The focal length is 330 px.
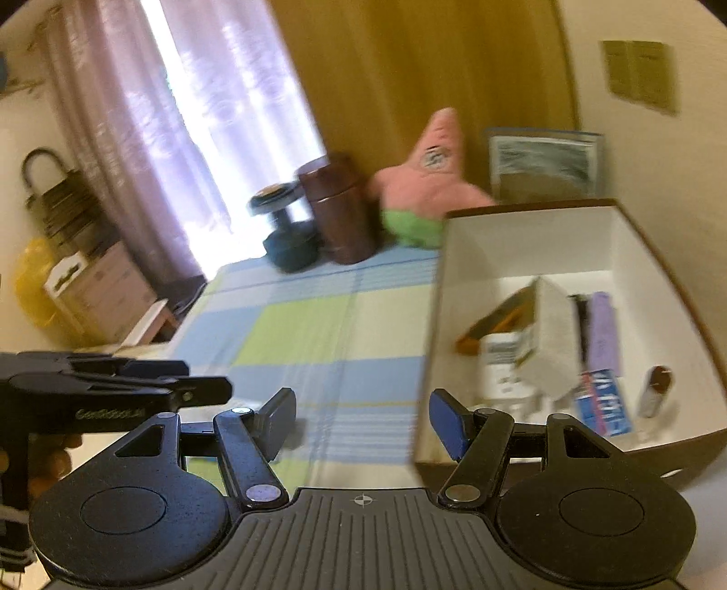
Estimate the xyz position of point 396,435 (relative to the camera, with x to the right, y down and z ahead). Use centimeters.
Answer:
(3.6, 12.7, 34.0)

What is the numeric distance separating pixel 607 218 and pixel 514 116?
0.278 meters

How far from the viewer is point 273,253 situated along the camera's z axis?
2.123 feet

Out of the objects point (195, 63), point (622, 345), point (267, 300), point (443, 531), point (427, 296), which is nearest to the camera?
point (443, 531)

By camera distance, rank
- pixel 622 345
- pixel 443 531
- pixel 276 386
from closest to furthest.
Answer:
pixel 443 531 → pixel 622 345 → pixel 276 386

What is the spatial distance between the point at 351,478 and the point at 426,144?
51.5cm

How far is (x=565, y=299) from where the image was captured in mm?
336

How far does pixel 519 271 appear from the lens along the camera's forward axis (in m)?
0.455

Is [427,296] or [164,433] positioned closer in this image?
[164,433]

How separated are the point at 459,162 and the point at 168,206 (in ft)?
5.653

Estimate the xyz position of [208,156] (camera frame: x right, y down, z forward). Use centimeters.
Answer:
(-76.3, -78.7, 144.1)

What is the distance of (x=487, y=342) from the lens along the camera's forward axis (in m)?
0.351

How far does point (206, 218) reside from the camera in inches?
66.15

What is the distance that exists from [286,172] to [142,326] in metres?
1.070

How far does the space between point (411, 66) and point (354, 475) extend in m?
0.622

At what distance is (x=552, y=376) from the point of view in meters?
0.266

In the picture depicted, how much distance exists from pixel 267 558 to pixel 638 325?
1.464 feet

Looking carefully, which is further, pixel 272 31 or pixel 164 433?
pixel 272 31

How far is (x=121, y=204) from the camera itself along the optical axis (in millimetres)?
1666

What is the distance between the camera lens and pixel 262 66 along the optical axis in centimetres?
115.1

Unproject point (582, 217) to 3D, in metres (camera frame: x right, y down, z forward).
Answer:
(0.293, -0.129, 0.371)

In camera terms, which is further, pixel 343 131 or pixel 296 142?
pixel 296 142

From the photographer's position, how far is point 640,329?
30.7 cm
